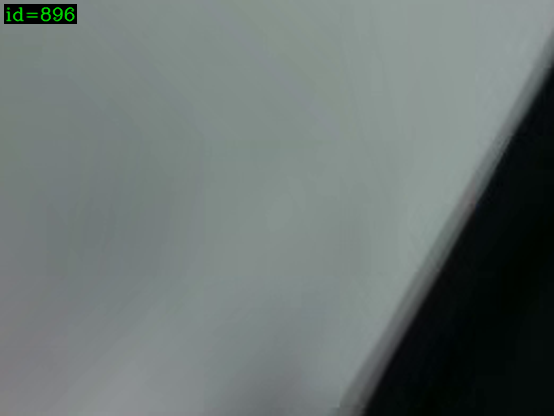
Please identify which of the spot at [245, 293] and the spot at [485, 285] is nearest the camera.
Looking at the spot at [245, 293] and the spot at [485, 285], what sits nearer the lens is the spot at [245, 293].
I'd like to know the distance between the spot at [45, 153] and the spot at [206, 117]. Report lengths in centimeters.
distance from the spot at [45, 153] to the spot at [206, 117] is roughly 3.3 centimeters
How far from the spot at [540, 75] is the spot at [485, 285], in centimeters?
From the spot at [485, 285] to the spot at [540, 75] it is 5.2 centimeters.
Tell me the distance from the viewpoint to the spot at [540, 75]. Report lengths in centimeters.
In camera coordinates, the spot at [540, 75] has a depth of 27.5 centimeters.
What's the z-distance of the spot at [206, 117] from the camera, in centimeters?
Measured from the camera, the spot at [206, 117] is 19.1 centimeters away.
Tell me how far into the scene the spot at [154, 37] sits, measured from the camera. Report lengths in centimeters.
The camera's distance to the spot at [154, 37] comes out to 18.1 centimeters.
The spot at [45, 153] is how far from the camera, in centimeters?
From the lens, the spot at [45, 153] is about 16.5 centimeters away.
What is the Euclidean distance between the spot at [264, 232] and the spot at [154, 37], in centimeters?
The distance from the spot at [264, 232] to the spot at [154, 37] is 3.8 centimeters.
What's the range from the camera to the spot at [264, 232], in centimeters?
The camera is separated from the spot at [264, 232] by 20.2 centimeters.
